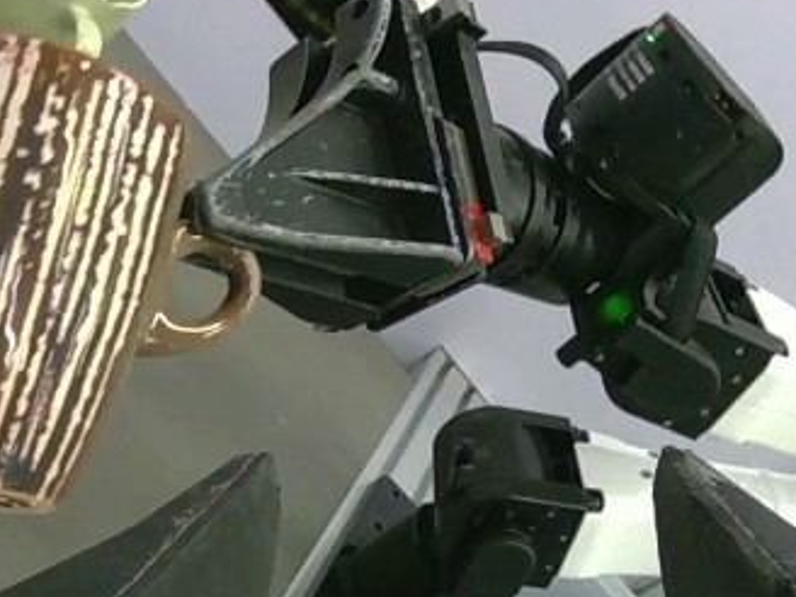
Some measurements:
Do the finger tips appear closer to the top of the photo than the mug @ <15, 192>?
no

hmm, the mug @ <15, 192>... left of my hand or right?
left

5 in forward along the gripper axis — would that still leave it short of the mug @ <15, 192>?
no

